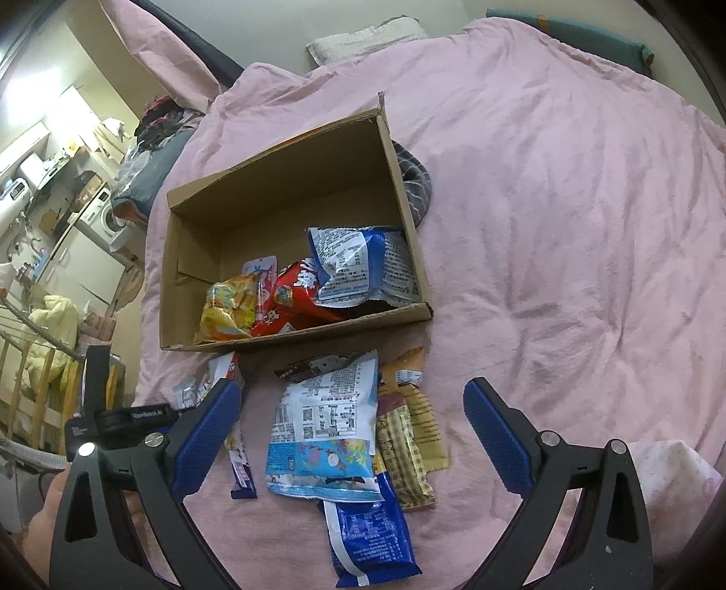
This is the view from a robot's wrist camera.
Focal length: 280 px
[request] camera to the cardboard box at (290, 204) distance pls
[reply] 13.2 in, roughly.
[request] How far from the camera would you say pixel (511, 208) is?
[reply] Estimated at 10.3 in.
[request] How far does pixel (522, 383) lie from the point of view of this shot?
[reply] 7.0 in, roughly.
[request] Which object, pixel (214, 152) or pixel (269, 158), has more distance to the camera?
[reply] Pixel (214, 152) lies farther out.
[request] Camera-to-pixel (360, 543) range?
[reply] 5.3 in.
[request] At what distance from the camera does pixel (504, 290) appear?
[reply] Its depth is about 9.2 in.
